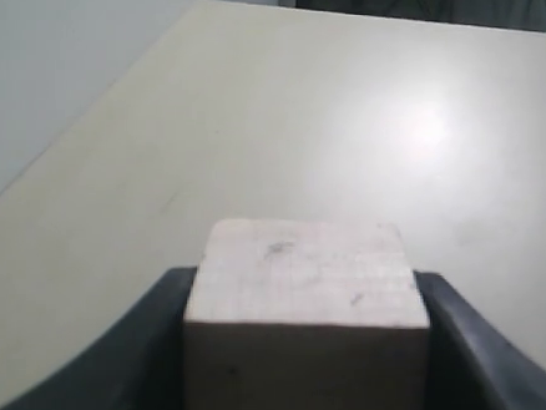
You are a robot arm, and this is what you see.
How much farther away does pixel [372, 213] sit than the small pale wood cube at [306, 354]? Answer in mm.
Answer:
425
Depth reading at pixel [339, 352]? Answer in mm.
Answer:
87
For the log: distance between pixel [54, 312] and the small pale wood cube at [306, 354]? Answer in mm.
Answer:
374
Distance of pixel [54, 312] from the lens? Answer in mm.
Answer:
434
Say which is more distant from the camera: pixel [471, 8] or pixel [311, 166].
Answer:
pixel [471, 8]
